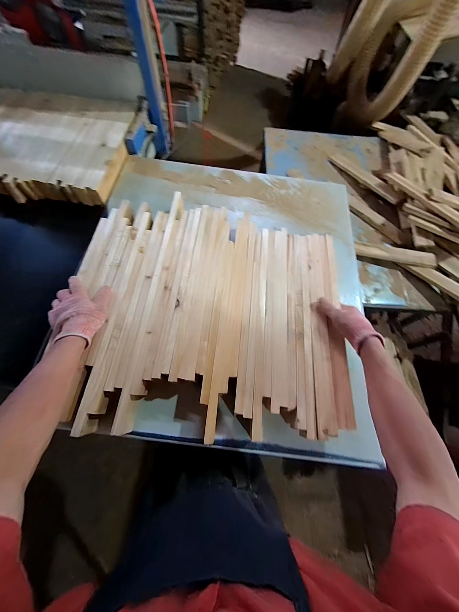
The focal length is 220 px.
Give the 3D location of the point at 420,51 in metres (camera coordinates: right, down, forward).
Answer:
(0.981, -1.304, 1.106)

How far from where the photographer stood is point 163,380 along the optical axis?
1.681 feet

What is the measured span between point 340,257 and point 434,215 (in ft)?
2.04

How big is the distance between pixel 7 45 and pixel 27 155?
0.53m

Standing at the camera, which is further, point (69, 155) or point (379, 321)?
point (379, 321)

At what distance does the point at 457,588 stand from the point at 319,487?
4.233ft

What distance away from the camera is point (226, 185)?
79.8 centimetres

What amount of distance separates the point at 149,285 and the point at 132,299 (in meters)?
0.05

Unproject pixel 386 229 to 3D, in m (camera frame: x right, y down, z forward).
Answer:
(0.766, -0.375, 1.053)

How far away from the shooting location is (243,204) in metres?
0.76

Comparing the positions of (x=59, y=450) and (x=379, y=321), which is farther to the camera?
(x=59, y=450)

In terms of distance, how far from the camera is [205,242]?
2.000 ft

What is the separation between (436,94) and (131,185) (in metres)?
1.90

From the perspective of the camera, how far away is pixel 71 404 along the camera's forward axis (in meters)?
0.44

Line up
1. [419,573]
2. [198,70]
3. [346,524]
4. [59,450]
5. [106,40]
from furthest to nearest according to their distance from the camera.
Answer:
1. [106,40]
2. [198,70]
3. [59,450]
4. [346,524]
5. [419,573]

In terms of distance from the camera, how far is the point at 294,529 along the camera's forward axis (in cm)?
110.4

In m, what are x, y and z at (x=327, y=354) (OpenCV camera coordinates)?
(0.221, 0.110, 0.485)

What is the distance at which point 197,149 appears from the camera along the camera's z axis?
62.57 inches

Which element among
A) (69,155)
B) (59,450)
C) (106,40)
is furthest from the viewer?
(106,40)

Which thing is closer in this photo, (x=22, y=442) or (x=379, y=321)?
(x=22, y=442)

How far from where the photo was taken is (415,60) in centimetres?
114.0

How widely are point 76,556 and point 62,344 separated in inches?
57.44

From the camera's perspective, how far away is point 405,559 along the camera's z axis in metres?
0.22
